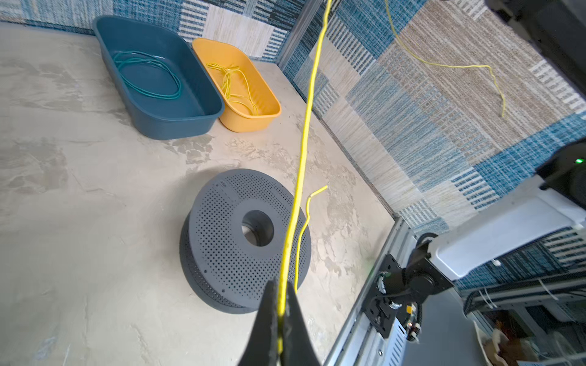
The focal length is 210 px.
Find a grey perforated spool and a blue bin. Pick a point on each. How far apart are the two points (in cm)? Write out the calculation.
Grey perforated spool: at (243, 197), depth ≈ 32.7 cm
Blue bin: at (153, 122), depth ≈ 33.0 cm
Offset across the image ≈ 18.2 cm
Depth offset = 33.0 − 32.7 = 0.3 cm
Straight-line distance = √(offset across the image² + depth offset²) = √(18.2² + 0.3²) = 18.2 cm
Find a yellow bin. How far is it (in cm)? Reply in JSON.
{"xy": [212, 51], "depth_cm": 54.2}
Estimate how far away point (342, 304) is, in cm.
40.8
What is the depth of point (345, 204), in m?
0.585
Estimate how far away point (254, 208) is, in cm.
33.0
